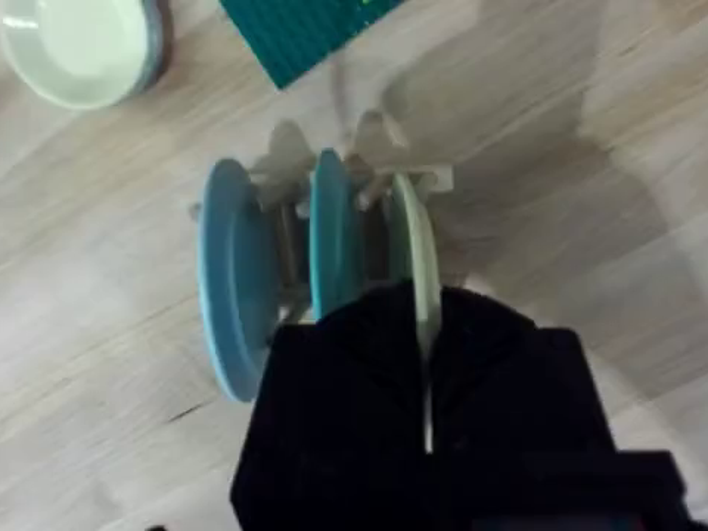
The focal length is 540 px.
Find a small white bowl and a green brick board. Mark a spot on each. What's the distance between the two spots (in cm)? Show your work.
Small white bowl: pixel (84, 43), depth ≈ 28.5 cm
Green brick board: pixel (319, 30), depth ≈ 28.0 cm
Offset across the image ≈ 12.5 cm
Depth offset = 28.5 - 28.0 = 0.5 cm
Distance = √(offset across the image² + depth offset²) = √(12.5² + 0.5²) = 12.5 cm
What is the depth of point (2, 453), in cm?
38.3
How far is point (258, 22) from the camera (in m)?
0.282
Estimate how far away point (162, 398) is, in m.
0.357
